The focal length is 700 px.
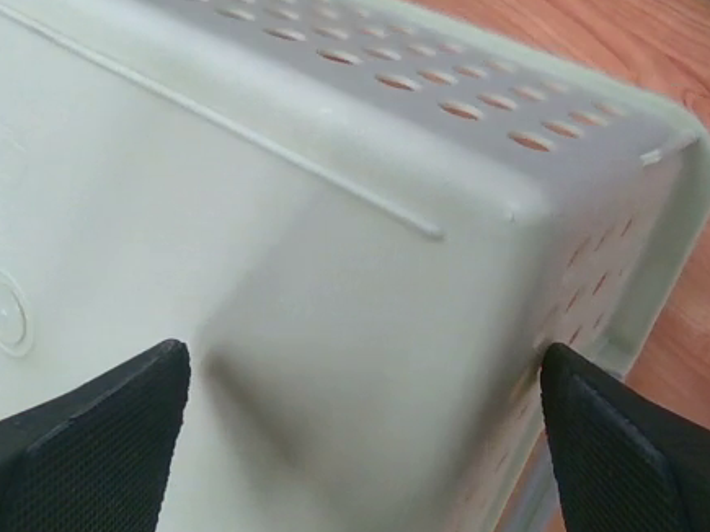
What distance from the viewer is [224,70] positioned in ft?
0.45

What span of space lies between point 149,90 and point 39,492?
0.09 m

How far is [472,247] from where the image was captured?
0.12 metres

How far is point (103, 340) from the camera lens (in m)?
0.18

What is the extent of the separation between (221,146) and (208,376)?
5.2cm

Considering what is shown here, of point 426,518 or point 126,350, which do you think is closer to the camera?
point 426,518

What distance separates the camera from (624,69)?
29.3 cm

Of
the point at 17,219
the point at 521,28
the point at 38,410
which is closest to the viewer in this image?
the point at 38,410

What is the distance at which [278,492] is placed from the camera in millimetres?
155

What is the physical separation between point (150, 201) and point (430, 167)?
0.226 ft

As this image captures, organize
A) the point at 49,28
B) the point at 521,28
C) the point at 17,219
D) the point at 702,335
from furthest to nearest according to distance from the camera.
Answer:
the point at 521,28 > the point at 702,335 > the point at 17,219 > the point at 49,28

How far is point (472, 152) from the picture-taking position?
4.69 inches

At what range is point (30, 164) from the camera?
0.18 meters

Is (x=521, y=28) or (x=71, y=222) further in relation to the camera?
(x=521, y=28)

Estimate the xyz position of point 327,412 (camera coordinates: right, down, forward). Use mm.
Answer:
(-5, 30, 143)

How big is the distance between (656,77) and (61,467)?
0.906ft

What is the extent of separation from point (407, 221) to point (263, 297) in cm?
3.9

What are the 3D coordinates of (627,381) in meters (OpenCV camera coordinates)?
(0.108, 0.045, 0.271)

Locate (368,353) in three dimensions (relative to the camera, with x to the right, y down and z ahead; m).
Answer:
(0.003, 0.017, 0.134)

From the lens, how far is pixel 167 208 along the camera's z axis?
0.506 feet

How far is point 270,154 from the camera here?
135mm

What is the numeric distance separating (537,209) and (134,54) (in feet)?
0.30

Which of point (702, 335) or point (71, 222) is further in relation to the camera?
point (702, 335)
